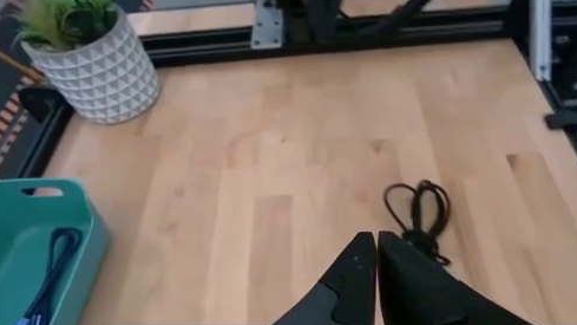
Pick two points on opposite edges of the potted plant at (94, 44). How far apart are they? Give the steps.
Real size ≈ 12.5 cm
Endpoints: (44, 72), (130, 25)
Apparent size = √((130 - 44)² + (72 - 25)²) = 98 px
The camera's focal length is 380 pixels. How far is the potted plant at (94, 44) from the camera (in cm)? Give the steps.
Depth = focal length × real size / apparent size = 380 × 12.5 / 98 = 48.5 cm
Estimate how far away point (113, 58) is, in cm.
50.7
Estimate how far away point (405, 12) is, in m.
0.60
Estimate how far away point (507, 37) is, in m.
0.65
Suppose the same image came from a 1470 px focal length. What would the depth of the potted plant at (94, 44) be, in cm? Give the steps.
Depth = focal length × real size / apparent size = 1470 × 12.5 / 98 = 187.5 cm
